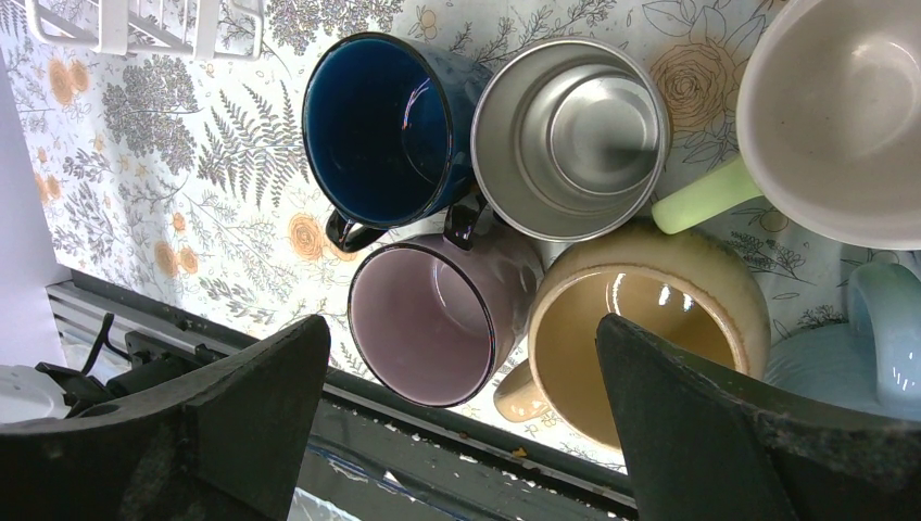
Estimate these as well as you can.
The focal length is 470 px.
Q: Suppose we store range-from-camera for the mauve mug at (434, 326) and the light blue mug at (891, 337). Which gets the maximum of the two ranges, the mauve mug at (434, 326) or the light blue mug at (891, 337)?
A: the mauve mug
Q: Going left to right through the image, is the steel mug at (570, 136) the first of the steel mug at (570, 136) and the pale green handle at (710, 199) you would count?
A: yes
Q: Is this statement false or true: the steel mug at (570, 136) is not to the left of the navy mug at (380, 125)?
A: true
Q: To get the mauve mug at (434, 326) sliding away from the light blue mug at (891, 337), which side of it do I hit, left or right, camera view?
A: right
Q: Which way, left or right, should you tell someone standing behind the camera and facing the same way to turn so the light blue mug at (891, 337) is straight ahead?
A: right
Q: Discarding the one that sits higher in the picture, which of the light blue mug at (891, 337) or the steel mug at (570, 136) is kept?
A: the light blue mug
